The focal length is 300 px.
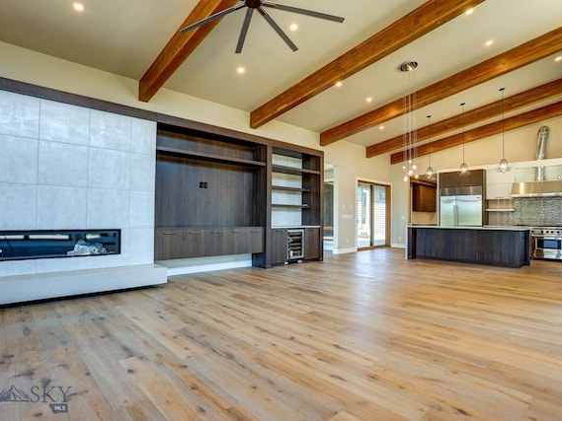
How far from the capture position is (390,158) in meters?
11.5

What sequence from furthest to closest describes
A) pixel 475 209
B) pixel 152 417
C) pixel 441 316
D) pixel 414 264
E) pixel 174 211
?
pixel 475 209
pixel 414 264
pixel 174 211
pixel 441 316
pixel 152 417

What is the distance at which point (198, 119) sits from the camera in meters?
5.57

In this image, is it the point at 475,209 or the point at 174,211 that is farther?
the point at 475,209

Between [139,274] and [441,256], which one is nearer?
[139,274]

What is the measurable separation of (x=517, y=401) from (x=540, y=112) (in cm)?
933

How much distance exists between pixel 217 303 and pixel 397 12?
4578 mm

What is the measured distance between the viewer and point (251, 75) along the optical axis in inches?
203

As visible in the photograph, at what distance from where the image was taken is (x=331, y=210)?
10542 millimetres

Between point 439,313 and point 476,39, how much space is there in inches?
177

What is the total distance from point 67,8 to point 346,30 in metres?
3.54

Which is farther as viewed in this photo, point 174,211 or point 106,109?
point 174,211

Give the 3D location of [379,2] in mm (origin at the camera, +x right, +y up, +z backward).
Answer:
(1282, 2721, -4013)

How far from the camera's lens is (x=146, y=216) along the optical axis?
15.6 ft

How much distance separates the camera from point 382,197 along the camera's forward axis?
11.4m

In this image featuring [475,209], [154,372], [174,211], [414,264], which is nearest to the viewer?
[154,372]

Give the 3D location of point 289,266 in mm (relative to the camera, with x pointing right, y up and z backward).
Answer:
(185, -1236, -6664)

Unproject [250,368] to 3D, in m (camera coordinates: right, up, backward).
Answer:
(-0.22, -1.12, -2.14)

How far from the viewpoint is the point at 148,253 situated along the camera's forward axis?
4.76 meters

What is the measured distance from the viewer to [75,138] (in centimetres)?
411

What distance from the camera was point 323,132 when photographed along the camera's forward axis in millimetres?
8192

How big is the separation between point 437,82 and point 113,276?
22.9ft

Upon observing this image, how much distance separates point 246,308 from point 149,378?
1666mm
